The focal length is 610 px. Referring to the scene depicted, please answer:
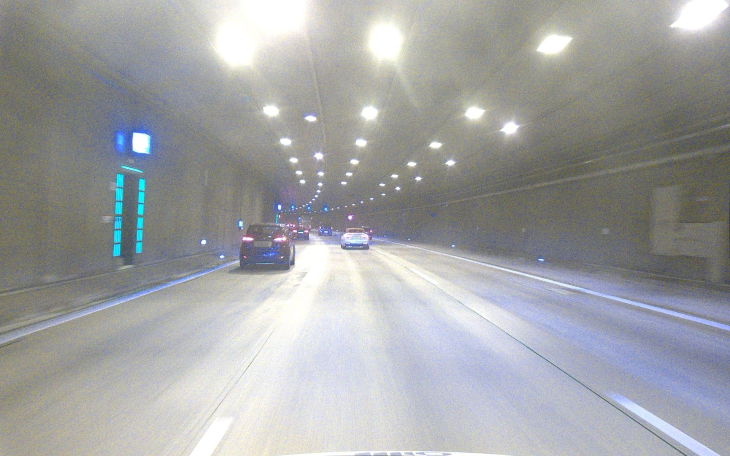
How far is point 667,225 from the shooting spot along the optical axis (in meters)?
19.1

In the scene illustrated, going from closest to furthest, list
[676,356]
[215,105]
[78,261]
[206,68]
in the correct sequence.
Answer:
[676,356]
[78,261]
[206,68]
[215,105]

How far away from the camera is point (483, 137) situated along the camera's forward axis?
79.4ft

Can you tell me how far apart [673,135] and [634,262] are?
185 inches

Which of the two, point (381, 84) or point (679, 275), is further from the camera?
point (679, 275)

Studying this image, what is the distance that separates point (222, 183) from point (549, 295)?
2073 centimetres

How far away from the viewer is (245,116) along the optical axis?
22.1 meters

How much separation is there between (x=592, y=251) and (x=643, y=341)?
1701cm

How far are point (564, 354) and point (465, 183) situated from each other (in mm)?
40183

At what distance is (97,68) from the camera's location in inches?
574

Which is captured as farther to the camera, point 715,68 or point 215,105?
point 215,105

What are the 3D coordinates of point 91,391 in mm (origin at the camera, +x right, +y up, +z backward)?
(-2574, -1474, -5660)

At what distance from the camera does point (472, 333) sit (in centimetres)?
901

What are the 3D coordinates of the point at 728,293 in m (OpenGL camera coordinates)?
(8.40, -1.55, -14.44)

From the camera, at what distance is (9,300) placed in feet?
36.0

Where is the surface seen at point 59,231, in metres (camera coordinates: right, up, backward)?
(-6.63, -0.14, -13.05)

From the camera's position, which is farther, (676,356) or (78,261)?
(78,261)

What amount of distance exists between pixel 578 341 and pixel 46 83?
35.8 ft

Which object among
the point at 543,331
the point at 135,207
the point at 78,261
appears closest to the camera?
the point at 543,331

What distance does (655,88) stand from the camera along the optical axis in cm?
1509

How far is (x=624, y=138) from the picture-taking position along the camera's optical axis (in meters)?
21.8

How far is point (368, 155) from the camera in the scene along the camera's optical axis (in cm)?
3192

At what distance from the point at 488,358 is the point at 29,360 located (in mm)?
5258
